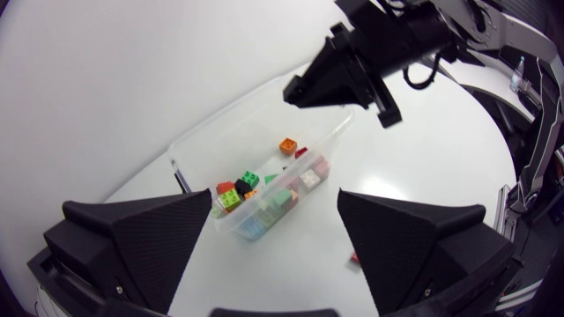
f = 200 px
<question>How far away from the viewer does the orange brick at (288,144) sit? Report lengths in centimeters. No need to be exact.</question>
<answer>49 cm.</answer>
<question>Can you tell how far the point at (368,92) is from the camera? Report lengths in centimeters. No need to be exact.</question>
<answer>17 cm.</answer>
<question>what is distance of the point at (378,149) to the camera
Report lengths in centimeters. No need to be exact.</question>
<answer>46 cm.</answer>
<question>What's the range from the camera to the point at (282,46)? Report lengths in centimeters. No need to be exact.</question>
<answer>69 cm.</answer>
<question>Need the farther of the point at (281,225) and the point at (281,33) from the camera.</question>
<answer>The point at (281,33).</answer>
